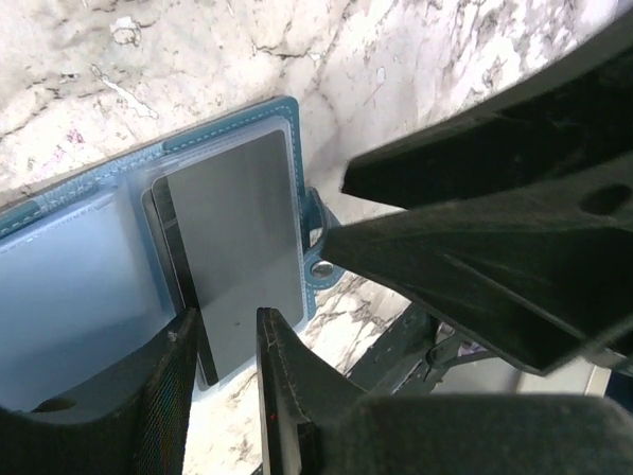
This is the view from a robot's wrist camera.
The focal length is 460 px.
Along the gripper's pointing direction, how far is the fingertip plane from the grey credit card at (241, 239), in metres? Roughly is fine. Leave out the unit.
0.03

